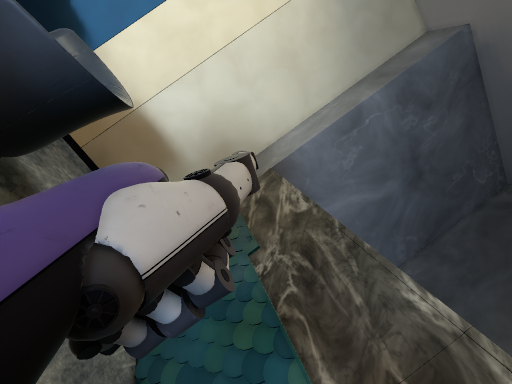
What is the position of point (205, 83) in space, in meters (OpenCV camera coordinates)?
(-0.425, -0.913, 2.610)

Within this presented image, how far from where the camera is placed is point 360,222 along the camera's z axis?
112.47 inches

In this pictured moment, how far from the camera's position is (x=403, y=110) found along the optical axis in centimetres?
259.8

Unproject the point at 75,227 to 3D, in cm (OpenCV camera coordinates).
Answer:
(-6.6, 1.3, 11.3)

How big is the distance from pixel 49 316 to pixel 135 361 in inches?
67.32

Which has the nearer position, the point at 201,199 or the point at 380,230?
the point at 201,199

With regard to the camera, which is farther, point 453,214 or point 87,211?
point 453,214

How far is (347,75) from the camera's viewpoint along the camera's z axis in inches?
111.91

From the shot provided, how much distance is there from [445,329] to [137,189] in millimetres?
1030

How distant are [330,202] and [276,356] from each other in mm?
1762

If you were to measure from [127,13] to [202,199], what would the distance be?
278.8 cm

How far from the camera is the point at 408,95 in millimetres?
2565

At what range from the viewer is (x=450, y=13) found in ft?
8.529

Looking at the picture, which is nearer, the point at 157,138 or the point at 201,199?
the point at 201,199

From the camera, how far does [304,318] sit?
1.175 metres

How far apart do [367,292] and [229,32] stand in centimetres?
230.2

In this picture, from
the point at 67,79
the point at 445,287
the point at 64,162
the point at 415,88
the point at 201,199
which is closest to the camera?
the point at 201,199

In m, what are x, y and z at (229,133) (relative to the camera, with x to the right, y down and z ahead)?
(-0.234, -0.517, 2.740)

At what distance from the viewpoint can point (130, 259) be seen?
12.3 cm

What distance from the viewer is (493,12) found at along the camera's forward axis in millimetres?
2303

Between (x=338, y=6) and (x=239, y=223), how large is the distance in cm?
211.2

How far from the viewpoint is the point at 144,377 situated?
4.525 feet

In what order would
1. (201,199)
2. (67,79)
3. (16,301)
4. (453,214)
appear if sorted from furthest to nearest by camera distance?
1. (453,214)
2. (67,79)
3. (201,199)
4. (16,301)
